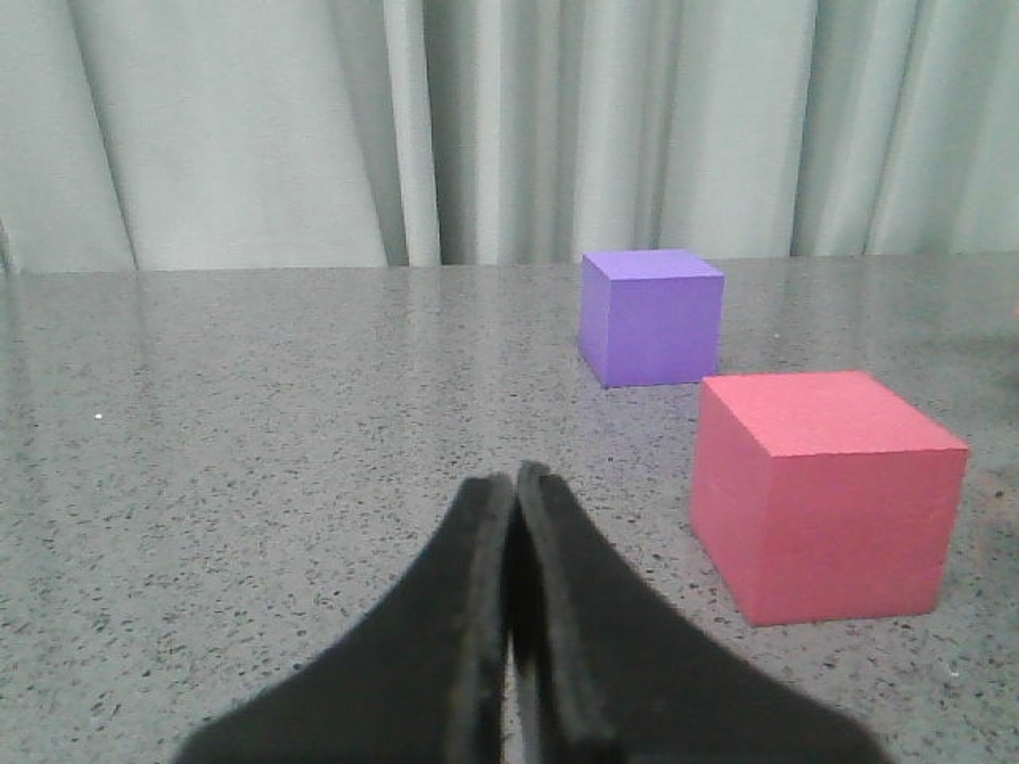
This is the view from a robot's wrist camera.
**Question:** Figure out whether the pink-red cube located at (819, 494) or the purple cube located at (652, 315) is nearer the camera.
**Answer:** the pink-red cube

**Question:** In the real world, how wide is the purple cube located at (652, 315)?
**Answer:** around 7.9 cm

